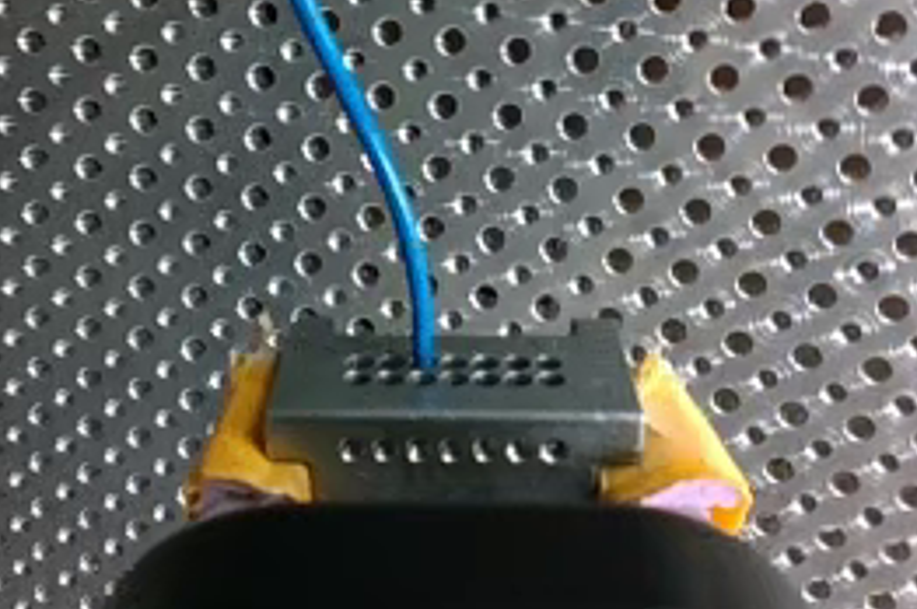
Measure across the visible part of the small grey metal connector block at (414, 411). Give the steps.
True span ≈ 4.1 cm
Edges: (271, 410), (642, 414)
Span in pixels = √((642 − 271)² + (414 − 410)²) = 371 px
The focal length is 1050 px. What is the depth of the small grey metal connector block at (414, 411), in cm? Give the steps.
Distance from the camera = focal length × true span ÷ span in pixels = 1050 × 4.1 ÷ 371 = 11.6 cm
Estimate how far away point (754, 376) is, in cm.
32.8
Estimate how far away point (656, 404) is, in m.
0.125
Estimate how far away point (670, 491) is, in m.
0.113
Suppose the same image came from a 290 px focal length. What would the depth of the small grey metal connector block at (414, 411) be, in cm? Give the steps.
Distance from the camera = focal length × true span ÷ span in pixels = 290 × 4.1 ÷ 371 = 3.2 cm
